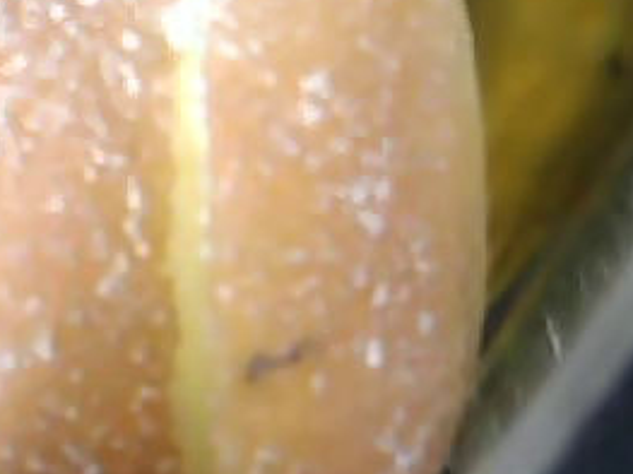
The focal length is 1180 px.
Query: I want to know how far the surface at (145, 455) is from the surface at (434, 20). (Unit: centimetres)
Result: 4 cm or so.
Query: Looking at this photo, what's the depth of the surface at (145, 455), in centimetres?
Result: 8 cm or so.
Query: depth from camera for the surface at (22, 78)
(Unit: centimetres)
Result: Maybe 8 cm.
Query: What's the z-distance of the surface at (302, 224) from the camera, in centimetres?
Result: Roughly 8 cm from the viewpoint.
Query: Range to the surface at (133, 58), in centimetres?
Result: Roughly 8 cm from the viewpoint.
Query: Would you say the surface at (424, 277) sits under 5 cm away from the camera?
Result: Nope
